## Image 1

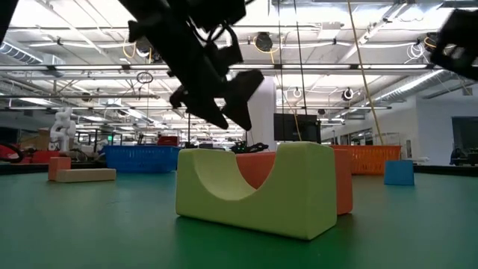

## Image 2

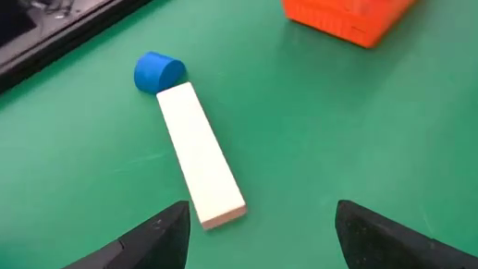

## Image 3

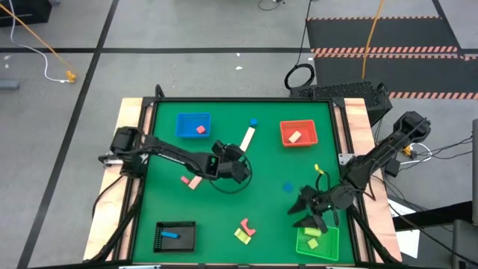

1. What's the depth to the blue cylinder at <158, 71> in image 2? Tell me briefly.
The blue cylinder at <158, 71> in image 2 sits 25.0 cm from the camera.
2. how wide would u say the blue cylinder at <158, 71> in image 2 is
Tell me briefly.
To fit around the blue cylinder at <158, 71> in image 2, the fingers should spread 3.8 cm.
